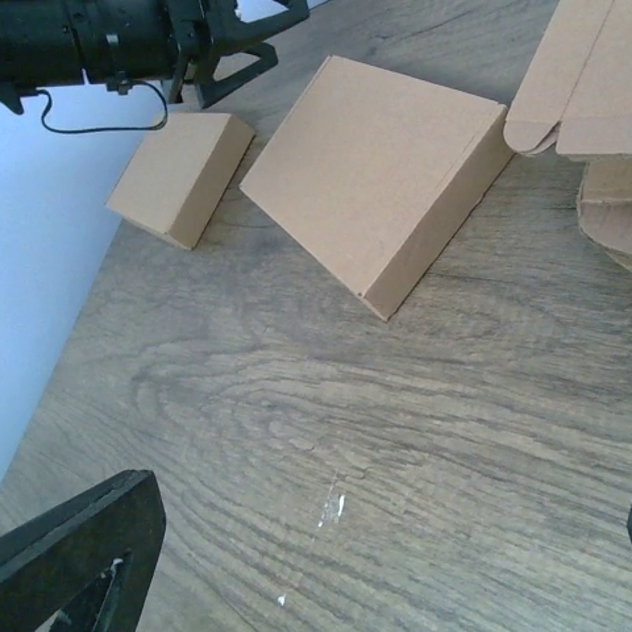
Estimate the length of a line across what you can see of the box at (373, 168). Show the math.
True size ≈ 13.1 cm
Endpoints: (311, 252), (436, 85)
Apparent size = √((436 − 311)² + (252 − 85)²) = 209 px
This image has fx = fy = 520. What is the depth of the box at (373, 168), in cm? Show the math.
Distance from the camera = focal length × true size ÷ apparent size = 520 × 13.1 ÷ 209 = 32.6 cm
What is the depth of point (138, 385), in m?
0.473
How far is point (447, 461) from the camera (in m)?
0.256
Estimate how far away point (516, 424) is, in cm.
24.1
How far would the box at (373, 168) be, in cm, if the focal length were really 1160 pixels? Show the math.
Distance from the camera = focal length × true size ÷ apparent size = 1160 × 13.1 ÷ 209 = 72.7 cm
